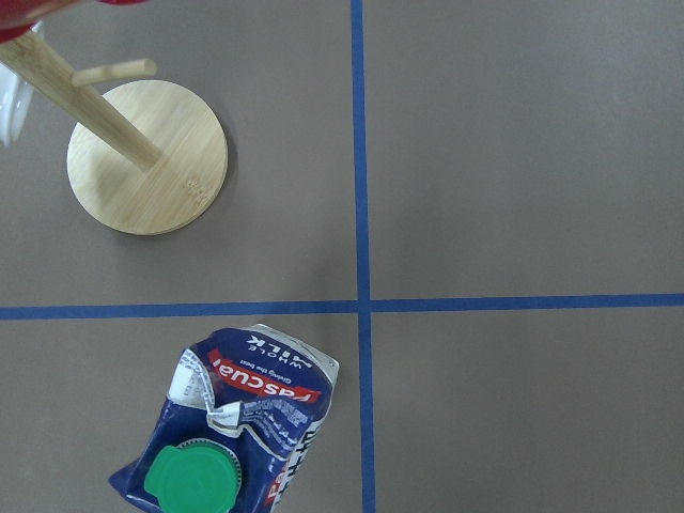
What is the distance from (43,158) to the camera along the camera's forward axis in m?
0.408

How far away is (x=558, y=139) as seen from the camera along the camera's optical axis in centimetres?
41.0

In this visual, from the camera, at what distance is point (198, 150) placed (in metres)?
0.395

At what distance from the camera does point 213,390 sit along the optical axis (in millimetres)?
194

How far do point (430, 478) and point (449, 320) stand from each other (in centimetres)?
12.2

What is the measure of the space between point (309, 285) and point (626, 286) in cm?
25.4

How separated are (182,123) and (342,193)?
0.140 meters

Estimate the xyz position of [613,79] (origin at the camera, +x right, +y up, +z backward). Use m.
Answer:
(0.227, 0.151, -0.415)

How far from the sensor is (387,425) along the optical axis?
1.266ft

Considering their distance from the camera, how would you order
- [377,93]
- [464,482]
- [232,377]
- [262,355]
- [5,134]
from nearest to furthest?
[232,377] → [262,355] → [5,134] → [464,482] → [377,93]

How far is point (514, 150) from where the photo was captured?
0.409 meters

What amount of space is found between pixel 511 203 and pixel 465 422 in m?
0.178

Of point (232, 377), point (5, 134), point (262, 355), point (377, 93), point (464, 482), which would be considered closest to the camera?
point (232, 377)

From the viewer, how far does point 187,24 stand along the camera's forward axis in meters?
0.421

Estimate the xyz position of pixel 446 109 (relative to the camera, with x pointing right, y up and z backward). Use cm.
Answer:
(8.6, 12.5, -41.3)

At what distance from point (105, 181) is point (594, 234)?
1.292 feet

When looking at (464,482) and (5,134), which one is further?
(464,482)

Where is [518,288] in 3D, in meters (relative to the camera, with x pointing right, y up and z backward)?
(0.141, -0.023, -0.397)

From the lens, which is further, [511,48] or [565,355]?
[511,48]

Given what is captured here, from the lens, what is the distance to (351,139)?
0.410 meters

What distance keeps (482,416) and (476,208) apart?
0.538ft

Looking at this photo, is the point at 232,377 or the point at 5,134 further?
the point at 5,134

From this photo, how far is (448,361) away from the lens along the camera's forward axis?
0.391m
